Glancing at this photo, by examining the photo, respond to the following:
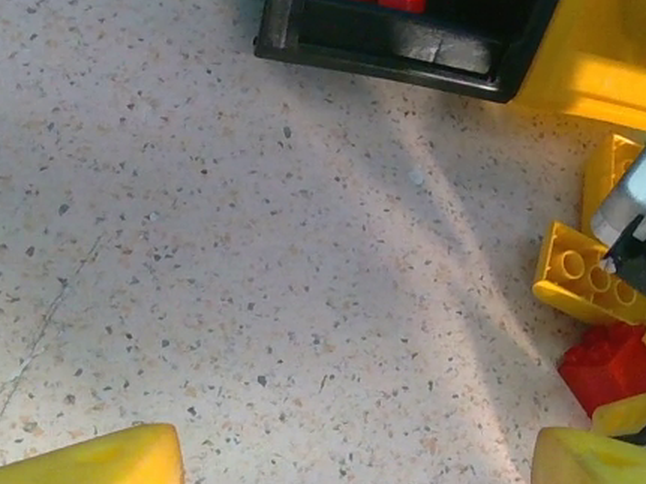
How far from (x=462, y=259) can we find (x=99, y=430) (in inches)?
6.53

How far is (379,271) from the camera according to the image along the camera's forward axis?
25.3cm

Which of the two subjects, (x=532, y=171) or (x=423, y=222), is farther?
(x=532, y=171)

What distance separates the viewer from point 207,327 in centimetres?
22.3

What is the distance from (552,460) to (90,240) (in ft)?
0.597

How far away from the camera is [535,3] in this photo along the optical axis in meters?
0.239

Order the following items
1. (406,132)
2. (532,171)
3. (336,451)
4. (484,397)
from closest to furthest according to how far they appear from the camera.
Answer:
(336,451) < (484,397) < (406,132) < (532,171)

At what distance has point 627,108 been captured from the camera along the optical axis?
28.1 cm

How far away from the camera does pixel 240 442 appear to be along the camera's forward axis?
0.709ft

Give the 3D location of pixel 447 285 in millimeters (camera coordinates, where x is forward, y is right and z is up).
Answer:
(262, 56, -20)

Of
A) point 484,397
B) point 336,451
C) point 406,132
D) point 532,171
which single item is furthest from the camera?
point 532,171

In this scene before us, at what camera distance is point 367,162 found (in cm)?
26.5

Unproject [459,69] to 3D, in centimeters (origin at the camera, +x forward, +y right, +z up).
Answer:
(25.2, 6.0, 7.5)

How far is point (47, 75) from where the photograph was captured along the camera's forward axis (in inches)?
8.96

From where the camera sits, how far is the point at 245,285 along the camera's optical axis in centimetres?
23.2

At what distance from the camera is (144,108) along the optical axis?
0.237 metres

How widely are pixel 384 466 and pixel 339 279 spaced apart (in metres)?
0.078

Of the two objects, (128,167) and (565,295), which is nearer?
(128,167)

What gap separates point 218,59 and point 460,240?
136 millimetres

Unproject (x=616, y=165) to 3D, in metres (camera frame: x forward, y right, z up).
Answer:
(0.293, 0.151, 0.039)

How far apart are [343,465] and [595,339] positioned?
132mm

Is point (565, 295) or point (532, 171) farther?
point (532, 171)

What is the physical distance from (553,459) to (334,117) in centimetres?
20.4
